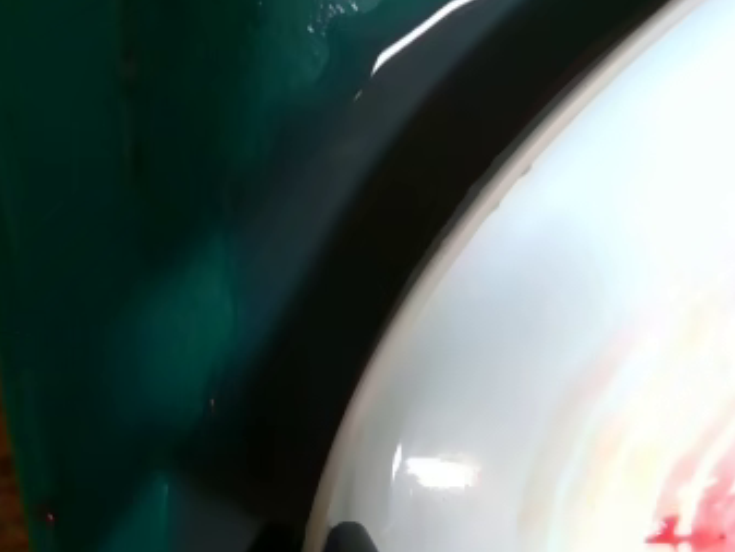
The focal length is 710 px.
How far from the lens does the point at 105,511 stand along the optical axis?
9.3cm

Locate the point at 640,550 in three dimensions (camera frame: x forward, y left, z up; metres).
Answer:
(0.112, -0.043, -0.043)

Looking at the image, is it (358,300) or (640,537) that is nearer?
(358,300)

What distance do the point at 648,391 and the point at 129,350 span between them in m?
0.071

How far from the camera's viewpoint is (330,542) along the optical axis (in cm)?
8.4

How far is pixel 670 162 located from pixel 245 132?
5.1cm

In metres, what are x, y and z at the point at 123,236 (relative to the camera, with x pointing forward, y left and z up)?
(0.080, 0.028, 0.005)

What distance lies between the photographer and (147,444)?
0.297 feet

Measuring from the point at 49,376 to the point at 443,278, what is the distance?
51mm

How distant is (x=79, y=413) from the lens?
0.287ft

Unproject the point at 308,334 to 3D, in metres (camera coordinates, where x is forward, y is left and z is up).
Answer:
(0.090, 0.008, -0.008)

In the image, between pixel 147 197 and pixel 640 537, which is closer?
pixel 147 197

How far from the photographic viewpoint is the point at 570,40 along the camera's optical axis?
0.083 meters

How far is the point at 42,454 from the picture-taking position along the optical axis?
90 millimetres

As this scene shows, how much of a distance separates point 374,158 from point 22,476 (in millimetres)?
63

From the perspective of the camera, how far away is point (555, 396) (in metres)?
0.098

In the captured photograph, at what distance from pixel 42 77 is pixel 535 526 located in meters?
0.090

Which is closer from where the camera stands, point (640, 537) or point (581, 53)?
point (581, 53)

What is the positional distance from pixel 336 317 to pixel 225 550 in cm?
3.9

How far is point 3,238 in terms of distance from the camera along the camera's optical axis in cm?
7.8

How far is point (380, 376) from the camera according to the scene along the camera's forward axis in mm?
91
